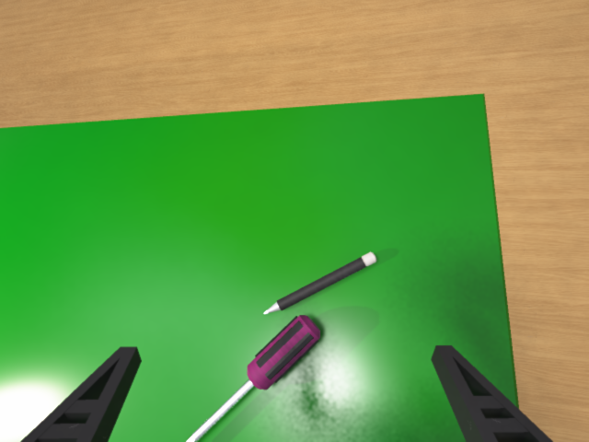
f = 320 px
- measured depth of the screwdriver near (x=269, y=365) (cm): 19.5
- depth order the pen near (x=323, y=283) vs the surface at (x=63, y=286) - farther: surface at (x=63, y=286)
- estimated depth of the surface at (x=445, y=149) (cm): 23.9
- farther of the surface at (x=65, y=361) and the surface at (x=222, y=90): surface at (x=222, y=90)
- the surface at (x=541, y=287) camera depth (cm): 89.1
- farther from viewpoint the surface at (x=394, y=412) vs the surface at (x=486, y=28): surface at (x=486, y=28)
